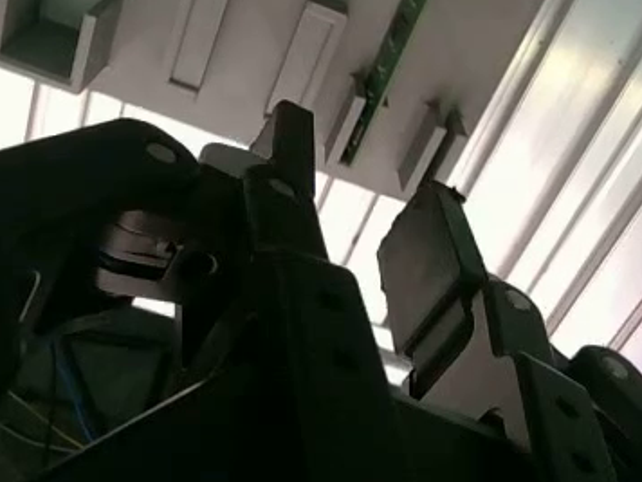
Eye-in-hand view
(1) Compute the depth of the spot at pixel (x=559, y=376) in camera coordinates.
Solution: Maybe 102 mm.
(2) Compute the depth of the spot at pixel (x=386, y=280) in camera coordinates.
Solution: Maybe 156 mm.
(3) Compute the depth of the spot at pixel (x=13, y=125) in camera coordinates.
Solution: Maybe 330 mm.
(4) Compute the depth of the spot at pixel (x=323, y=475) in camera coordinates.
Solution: Maybe 68 mm.
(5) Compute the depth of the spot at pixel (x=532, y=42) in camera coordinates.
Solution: Maybe 303 mm.
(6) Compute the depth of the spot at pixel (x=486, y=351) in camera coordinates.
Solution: Maybe 113 mm.
